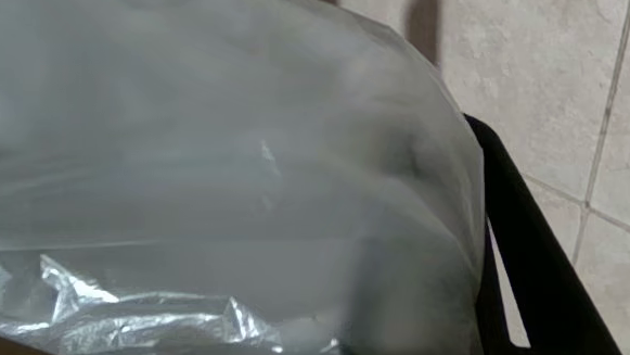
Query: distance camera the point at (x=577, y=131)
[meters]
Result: 0.363 m.
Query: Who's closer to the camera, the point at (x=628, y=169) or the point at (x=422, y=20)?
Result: The point at (x=628, y=169).
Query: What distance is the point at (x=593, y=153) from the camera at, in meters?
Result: 0.361 m.
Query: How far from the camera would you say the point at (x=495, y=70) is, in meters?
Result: 0.392 m.
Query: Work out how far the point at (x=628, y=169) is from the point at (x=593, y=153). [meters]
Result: 0.021 m.
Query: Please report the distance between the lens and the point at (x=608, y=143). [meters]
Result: 0.351 m.
